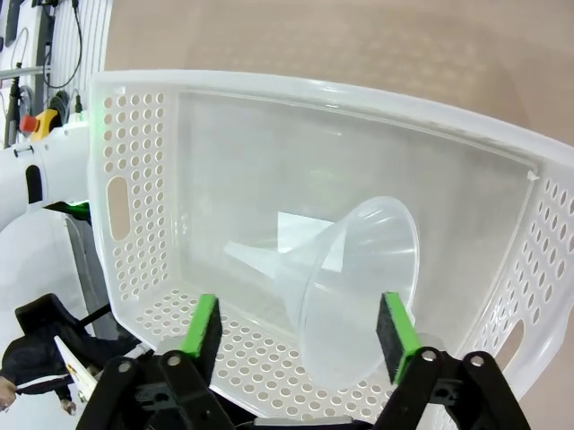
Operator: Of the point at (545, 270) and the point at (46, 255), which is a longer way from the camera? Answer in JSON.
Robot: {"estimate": "point at (46, 255)"}
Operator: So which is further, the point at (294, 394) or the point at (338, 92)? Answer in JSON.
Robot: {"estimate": "point at (294, 394)"}
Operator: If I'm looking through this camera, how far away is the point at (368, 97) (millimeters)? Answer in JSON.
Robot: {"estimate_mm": 109}
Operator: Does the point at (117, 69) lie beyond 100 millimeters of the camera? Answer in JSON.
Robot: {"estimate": true}
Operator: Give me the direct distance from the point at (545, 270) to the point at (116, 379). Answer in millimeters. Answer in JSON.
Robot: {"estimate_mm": 170}
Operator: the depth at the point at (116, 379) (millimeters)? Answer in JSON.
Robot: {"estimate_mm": 83}
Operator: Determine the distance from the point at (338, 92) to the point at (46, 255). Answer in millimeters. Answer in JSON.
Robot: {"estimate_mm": 2908}
